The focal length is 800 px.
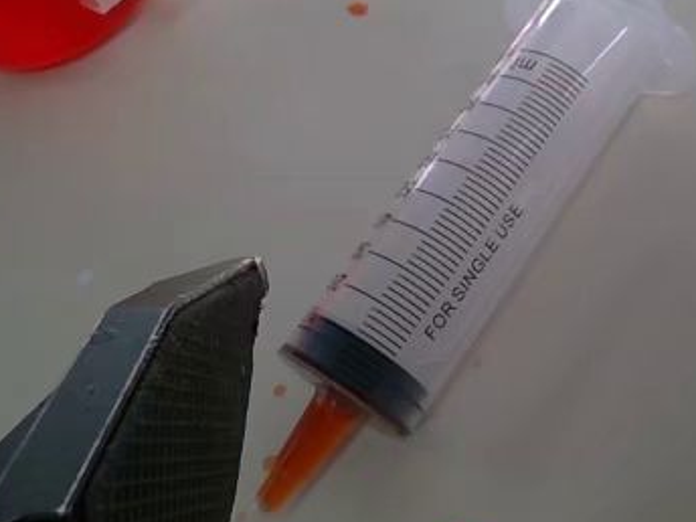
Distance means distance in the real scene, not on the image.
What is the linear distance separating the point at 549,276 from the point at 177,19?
182mm

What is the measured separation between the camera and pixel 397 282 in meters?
0.185

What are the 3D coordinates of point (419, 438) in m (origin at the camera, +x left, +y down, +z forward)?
(-0.018, 0.043, 0.196)

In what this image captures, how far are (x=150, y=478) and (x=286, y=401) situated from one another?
142 mm

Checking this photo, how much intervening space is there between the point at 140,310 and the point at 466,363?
135 mm

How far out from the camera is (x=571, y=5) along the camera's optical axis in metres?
0.202

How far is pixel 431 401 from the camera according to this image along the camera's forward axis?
0.601 ft

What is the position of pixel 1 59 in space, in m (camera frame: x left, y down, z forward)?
(0.123, -0.072, 0.303)

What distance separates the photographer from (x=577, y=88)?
19.6cm

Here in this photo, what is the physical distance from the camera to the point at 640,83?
0.672 feet

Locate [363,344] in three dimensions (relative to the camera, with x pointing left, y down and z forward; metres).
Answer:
(-0.004, 0.019, 0.179)

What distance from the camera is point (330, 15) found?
0.280 meters

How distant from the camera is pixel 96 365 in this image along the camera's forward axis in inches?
2.86

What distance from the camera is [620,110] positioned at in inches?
7.96

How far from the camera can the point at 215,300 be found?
3.37 inches
